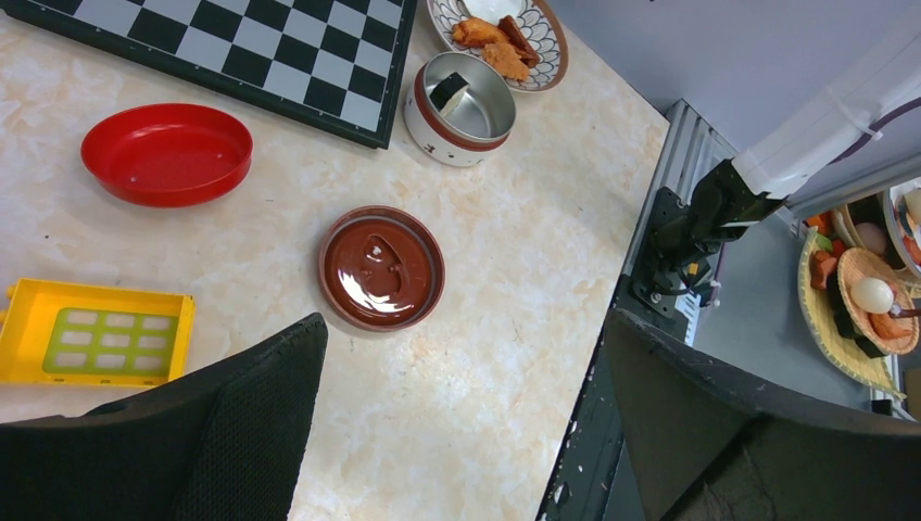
Question: Not the length, the width: how wide is the lid seen at (381, 265)? Tell me briefly.
Answer: That'd be about 11.4 cm.

Question: How far does the chessboard seen at (305, 56) sit from the lid seen at (381, 265)? Tell me briefly.
Answer: It's about 21.8 cm.

Question: Need the farther of the chessboard and the red bowl seen at (164, 152) from the camera. Tell me briefly.
Answer: The chessboard, I'd say.

